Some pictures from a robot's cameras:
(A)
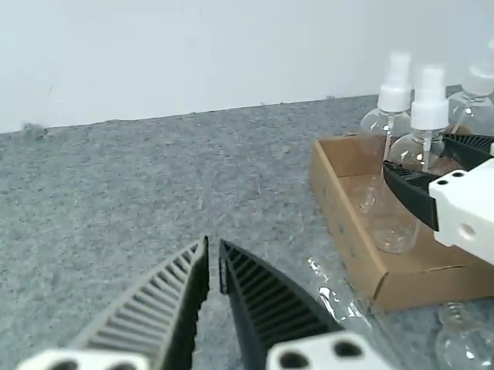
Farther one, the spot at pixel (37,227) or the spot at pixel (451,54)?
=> spot at pixel (451,54)
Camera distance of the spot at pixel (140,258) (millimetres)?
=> 362
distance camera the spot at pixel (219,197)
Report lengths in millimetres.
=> 419
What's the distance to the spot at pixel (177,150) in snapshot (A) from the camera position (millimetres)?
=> 481
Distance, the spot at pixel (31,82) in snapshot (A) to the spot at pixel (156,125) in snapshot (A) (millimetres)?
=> 210
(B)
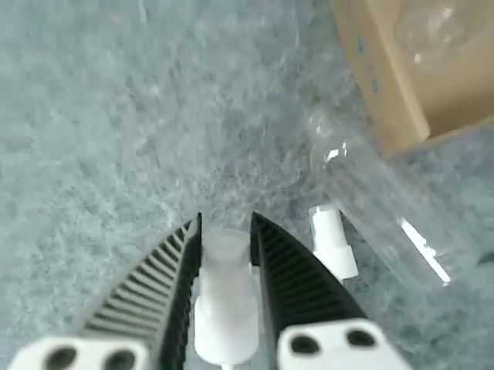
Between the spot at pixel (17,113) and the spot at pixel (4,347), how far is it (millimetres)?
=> 148
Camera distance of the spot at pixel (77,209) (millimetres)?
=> 213
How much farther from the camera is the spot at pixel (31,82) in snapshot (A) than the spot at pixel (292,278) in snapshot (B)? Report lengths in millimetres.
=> 439
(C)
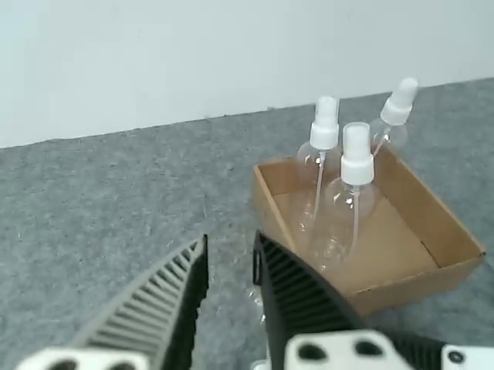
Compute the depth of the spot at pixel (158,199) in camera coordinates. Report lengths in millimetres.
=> 346
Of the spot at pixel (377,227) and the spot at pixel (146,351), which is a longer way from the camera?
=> spot at pixel (377,227)
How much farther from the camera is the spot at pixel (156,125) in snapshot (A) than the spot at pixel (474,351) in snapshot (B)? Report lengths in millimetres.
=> 335
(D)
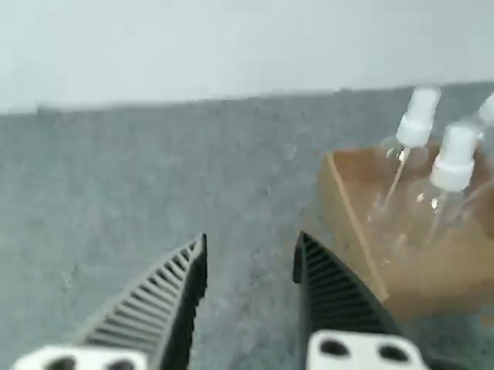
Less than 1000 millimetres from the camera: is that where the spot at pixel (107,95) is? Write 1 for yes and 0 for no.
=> 1
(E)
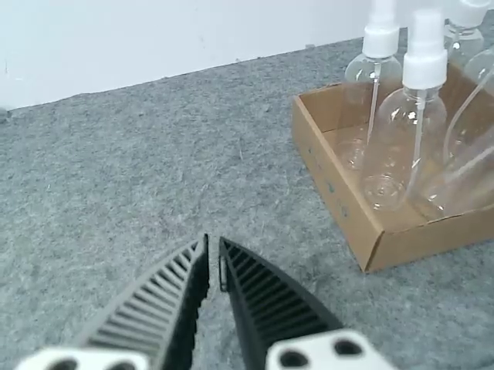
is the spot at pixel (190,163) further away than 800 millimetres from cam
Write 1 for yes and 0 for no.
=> 0
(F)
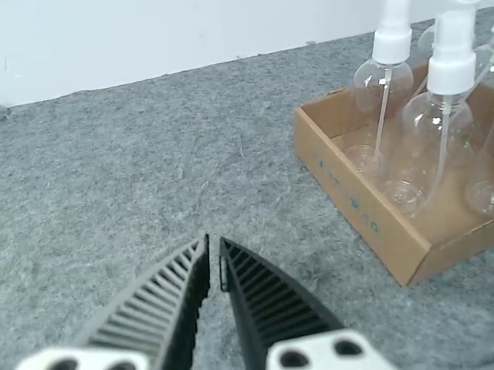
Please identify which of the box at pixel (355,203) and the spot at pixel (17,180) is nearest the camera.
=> box at pixel (355,203)
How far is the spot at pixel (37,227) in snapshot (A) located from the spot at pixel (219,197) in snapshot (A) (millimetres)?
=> 210
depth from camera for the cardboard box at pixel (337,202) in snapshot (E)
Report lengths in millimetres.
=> 286
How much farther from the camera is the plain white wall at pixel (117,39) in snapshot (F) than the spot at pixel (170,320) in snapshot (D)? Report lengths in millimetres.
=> 390
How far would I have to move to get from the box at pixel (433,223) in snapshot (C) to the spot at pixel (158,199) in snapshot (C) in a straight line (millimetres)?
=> 256
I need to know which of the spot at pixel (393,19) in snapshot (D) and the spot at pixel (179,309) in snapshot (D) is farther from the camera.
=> spot at pixel (393,19) in snapshot (D)
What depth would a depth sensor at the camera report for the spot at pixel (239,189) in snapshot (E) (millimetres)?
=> 334
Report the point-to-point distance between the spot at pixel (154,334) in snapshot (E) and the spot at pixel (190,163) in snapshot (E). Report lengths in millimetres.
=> 291
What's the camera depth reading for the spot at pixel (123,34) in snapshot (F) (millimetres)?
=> 472
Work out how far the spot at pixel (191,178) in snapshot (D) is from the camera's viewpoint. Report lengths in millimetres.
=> 421
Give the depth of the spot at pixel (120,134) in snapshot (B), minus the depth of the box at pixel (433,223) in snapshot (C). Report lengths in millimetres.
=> -95
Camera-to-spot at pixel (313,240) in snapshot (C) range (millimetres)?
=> 320
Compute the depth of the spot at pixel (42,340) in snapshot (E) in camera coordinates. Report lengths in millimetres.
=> 259
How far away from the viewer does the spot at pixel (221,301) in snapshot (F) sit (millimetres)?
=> 254
